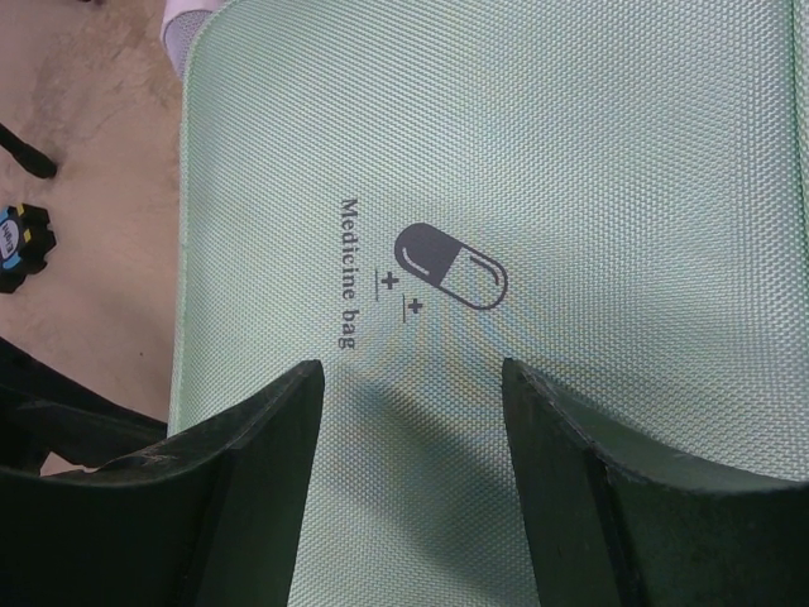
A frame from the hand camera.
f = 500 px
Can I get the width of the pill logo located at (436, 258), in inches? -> 0.6 inches
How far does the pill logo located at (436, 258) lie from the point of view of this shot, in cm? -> 16.1 centimetres
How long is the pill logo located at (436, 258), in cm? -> 4.1 centimetres
